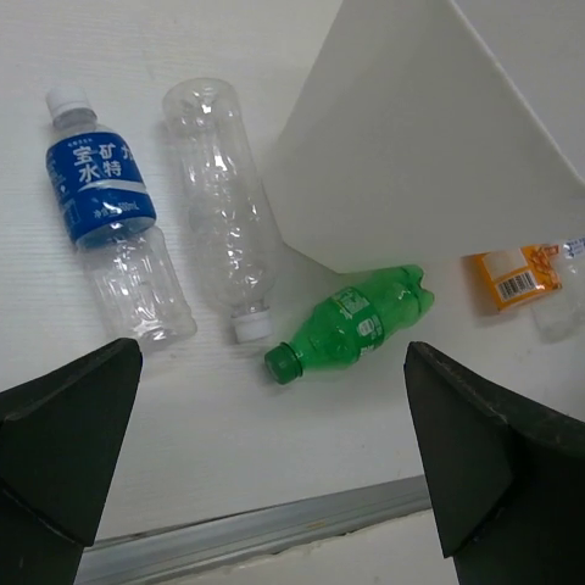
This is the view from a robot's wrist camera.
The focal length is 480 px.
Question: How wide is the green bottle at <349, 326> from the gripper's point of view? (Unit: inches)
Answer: I'd put it at 2 in.

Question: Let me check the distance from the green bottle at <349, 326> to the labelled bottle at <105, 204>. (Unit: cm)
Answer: About 20 cm apart.

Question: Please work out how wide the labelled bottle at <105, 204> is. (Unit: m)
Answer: My estimate is 0.06 m.

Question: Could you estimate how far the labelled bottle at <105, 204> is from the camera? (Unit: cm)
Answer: I'd estimate 33 cm.

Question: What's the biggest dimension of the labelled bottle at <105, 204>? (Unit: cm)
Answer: 21 cm end to end.

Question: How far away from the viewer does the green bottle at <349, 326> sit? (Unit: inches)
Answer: The camera is 15 in from the green bottle at <349, 326>.

